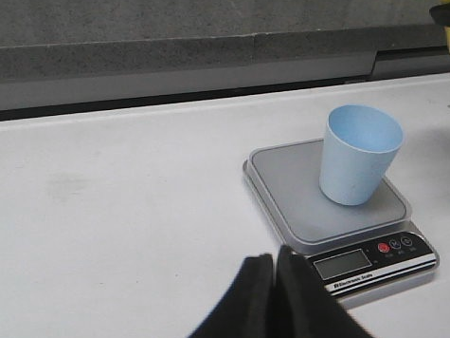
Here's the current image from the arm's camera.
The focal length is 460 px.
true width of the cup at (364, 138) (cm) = 6.4
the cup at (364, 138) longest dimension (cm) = 10.0
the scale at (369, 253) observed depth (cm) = 45.6
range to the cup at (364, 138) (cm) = 48.0
